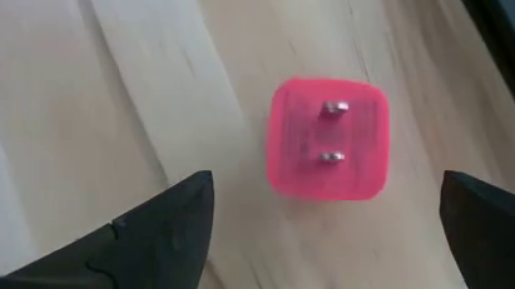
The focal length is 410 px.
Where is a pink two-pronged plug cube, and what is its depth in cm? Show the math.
Pixel: (326, 140)
Edges: (267, 138), (389, 138)
Span in the image = 389 - 267 = 122 px
Real span ≈ 3.4 cm
Depth = focal length × real span / span in the image = 410 × 3.4 / 122 = 11.4 cm
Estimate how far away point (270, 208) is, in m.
0.149
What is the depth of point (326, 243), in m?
0.147
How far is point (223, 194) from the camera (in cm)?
14.9
